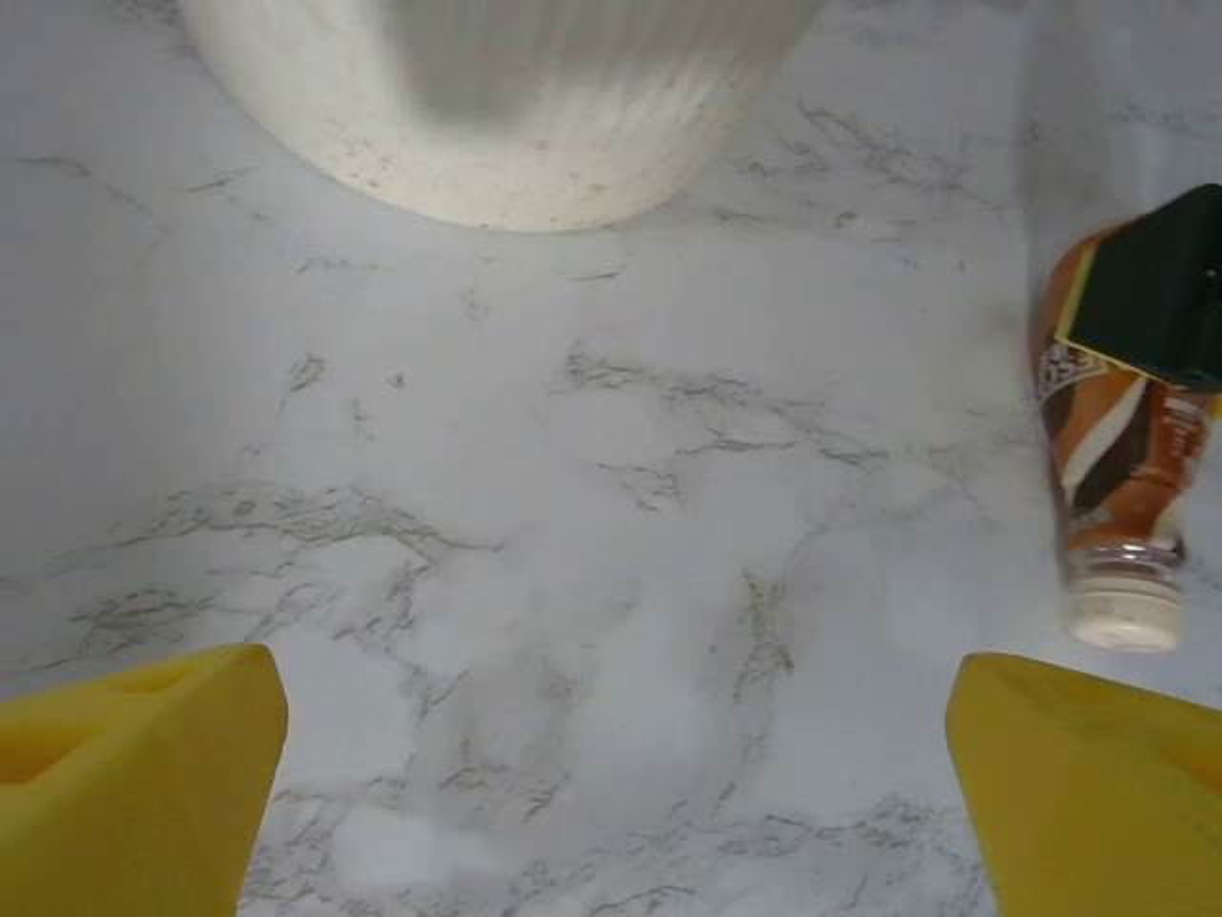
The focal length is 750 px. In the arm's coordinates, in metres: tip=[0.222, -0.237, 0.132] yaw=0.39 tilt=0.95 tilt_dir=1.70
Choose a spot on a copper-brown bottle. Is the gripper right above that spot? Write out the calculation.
Copper-brown bottle: pixel (1117, 488)
Spot straight below the gripper: (468, 724)
Offset right in the picture ≈ 0.216 m
Offset up in the picture ≈ 0.082 m
Picture right, in the arm's axes = (cos(yaw), sin(yaw)) = (cos(0.39), sin(0.39)) = (0.925, 0.380)
Picture up, in the arm's axes = (-sin(yaw), cos(yaw)) = (-0.380, 0.925)
Move = offset right × picture right + offset up × picture up = 0.216 × (0.925, 0.380) + 0.082 × (-0.380, 0.925) = (0.169, 0.158) m
Target = tip + move = (0.222, -0.237) + (0.169, 0.158) = (0.391, -0.079) m
Distance to move = √(0.169² + 0.158²) = 0.231 m
Lined up (within 0.02 m)? 0.231 ≥ 0.02, so no
